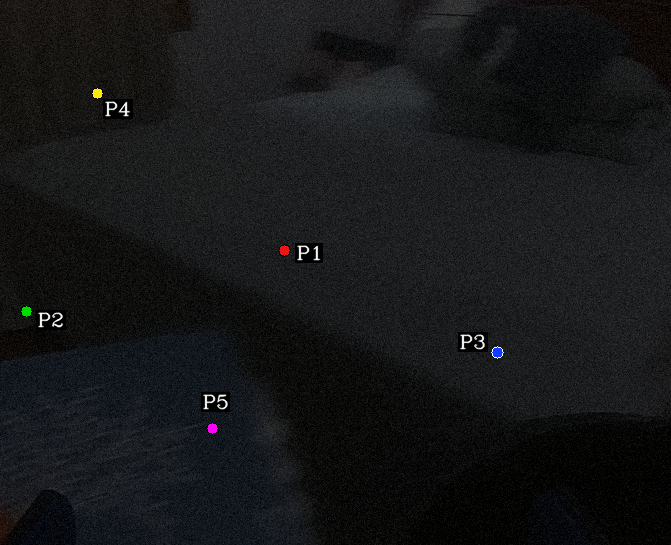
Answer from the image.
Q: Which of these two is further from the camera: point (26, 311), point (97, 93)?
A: Point (97, 93).
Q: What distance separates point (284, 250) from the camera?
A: 79.0 centimetres.
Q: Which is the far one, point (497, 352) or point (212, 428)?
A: Point (497, 352).
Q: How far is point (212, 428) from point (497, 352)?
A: 31.4 centimetres.
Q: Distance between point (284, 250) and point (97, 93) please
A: 167.8 centimetres.
